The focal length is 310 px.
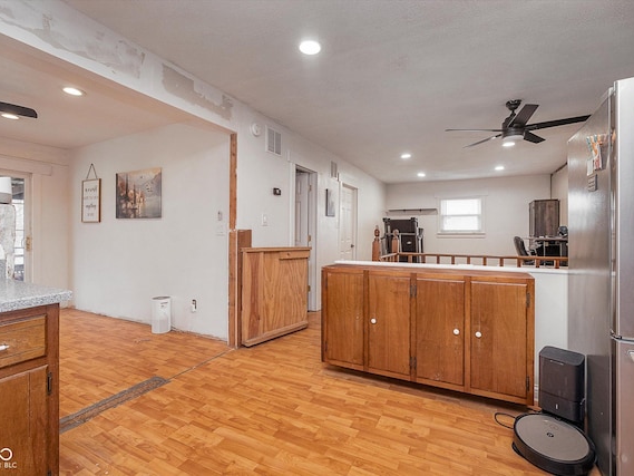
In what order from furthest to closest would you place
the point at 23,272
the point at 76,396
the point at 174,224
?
1. the point at 23,272
2. the point at 174,224
3. the point at 76,396

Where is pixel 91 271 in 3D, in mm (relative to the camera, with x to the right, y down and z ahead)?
(-3290, 493, 4703)

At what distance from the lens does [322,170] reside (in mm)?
4946

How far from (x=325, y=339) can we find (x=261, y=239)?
4.88ft

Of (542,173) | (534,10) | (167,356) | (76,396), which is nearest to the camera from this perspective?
(534,10)

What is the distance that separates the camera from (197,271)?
3587mm

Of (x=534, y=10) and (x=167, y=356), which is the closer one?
(x=534, y=10)

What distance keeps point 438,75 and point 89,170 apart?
4.88m

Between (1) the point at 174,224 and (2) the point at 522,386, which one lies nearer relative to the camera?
(2) the point at 522,386

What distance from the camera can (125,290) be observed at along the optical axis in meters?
4.28

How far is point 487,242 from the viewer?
7549 mm

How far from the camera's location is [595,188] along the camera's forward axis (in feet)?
5.00

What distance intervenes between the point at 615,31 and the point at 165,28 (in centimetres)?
300

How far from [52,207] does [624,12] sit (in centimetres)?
670

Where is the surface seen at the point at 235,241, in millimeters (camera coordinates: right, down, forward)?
(-831, 36, 3249)

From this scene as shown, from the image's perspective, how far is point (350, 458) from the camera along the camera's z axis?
1620 mm

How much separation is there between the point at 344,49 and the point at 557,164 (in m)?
5.71

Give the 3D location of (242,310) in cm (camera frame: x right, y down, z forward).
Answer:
(-76, 74, 323)

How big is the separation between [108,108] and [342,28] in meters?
2.71

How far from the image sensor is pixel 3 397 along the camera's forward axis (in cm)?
116

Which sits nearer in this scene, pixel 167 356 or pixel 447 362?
pixel 447 362

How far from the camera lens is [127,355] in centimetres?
306

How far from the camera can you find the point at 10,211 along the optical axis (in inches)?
63.9
